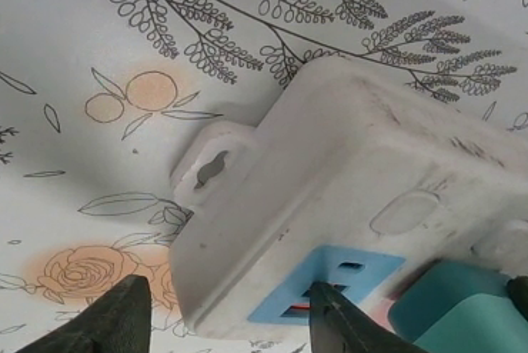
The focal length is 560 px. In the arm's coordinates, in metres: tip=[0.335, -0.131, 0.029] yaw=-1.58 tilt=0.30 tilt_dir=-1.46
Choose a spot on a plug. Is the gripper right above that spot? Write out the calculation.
Plug: pixel (484, 332)
Spot straight below the gripper: (227, 288)
Offset right in the image ~ 0.058 m
Offset up in the image ~ 0.001 m
Image right, in the arm's axes = (cos(yaw), sin(yaw)) = (cos(-1.58), sin(-1.58)) = (-0.009, -1.000)
Image up, in the arm's axes = (-sin(yaw), cos(yaw)) = (1.000, -0.009)
Move = offset right * image right + offset up * image up = 0.058 * (-0.009, -1.000) + 0.001 * (1.000, -0.009) = (0.000, -0.058) m
New position = tip + move = (0.335, -0.131) + (0.000, -0.058) = (0.335, -0.189) m
Length of the move = sqrt(0.000**2 + (-0.058)**2) = 0.058 m
Lined up (within 0.02 m)? 0.058 >= 0.02, so no
